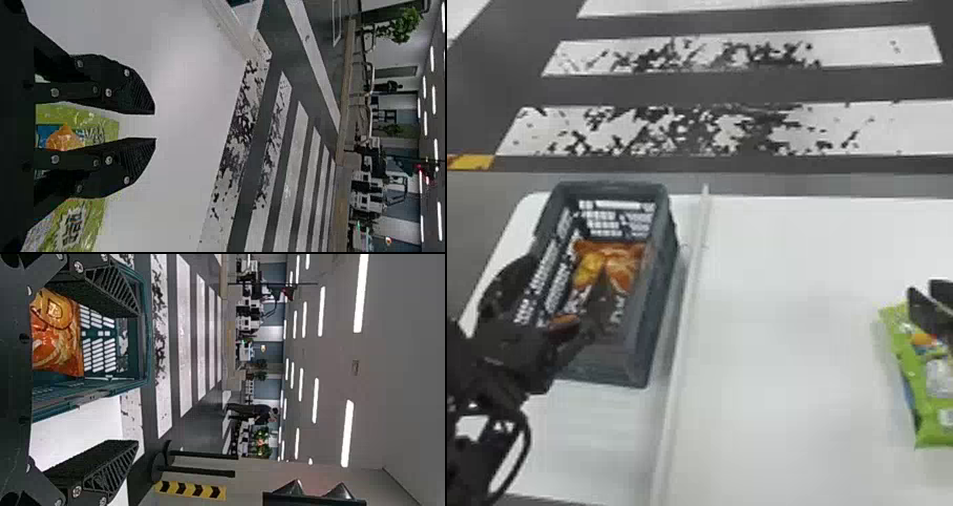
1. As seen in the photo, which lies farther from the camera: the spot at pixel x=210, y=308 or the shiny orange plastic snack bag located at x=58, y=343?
The spot at pixel x=210, y=308, I'd say.
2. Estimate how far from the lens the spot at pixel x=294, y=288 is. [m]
That's 5.89 metres.
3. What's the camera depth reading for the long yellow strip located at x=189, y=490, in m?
The depth is 2.44 metres.
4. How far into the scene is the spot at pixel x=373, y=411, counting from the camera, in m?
Roughly 3.14 metres.
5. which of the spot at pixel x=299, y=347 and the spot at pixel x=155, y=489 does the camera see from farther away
The spot at pixel x=299, y=347 is further away.
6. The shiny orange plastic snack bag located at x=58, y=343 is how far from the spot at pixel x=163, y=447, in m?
approx 2.58 metres
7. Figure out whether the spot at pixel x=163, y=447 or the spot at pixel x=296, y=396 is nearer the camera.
The spot at pixel x=163, y=447 is in front.
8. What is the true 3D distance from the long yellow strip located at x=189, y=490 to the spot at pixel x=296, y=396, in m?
I get 7.49 metres.
